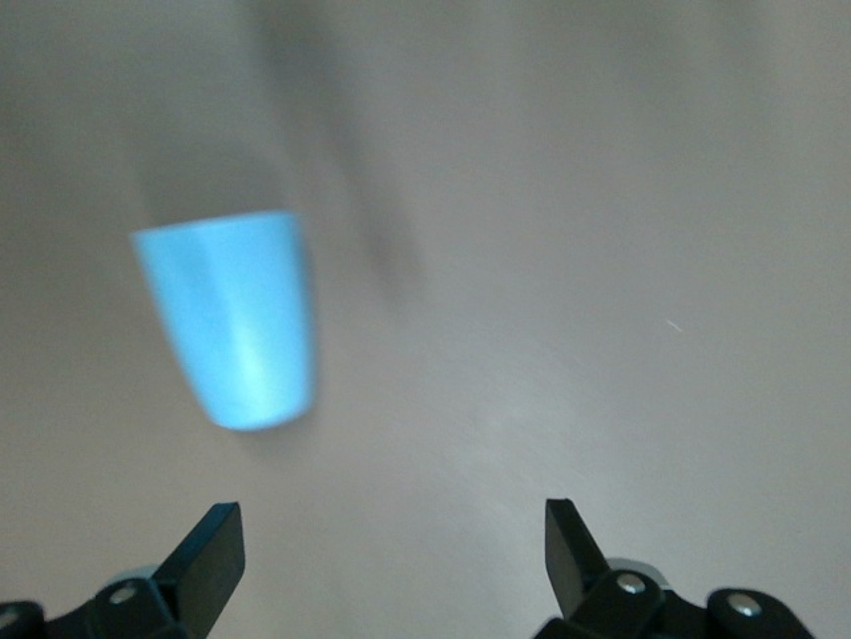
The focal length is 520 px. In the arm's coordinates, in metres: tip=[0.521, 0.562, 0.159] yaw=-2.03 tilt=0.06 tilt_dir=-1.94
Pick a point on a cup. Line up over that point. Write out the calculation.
Cup: at (236, 321)
Going straight down, the gripper lands at: (395, 395)
Offset right in the image ~ -0.081 m
Offset up in the image ~ 0.049 m
Image right, in the arm's axes = (cos(yaw), sin(yaw)) = (cos(-2.03), sin(-2.03)) = (-0.443, -0.896)
Image up, in the arm's axes = (-sin(yaw), cos(yaw)) = (0.896, -0.443)
Move = offset right * image right + offset up * image up = -0.081 * (-0.443, -0.896) + 0.049 * (0.896, -0.443) = (0.080, 0.051) m
Goal = tip + move = (0.521, 0.562) + (0.080, 0.051) = (0.601, 0.613) m
Length of the move = sqrt(0.080**2 + 0.051**2) = 0.095 m
Lined up before moving (within 0.02 m)? 0.095 >= 0.02, so no
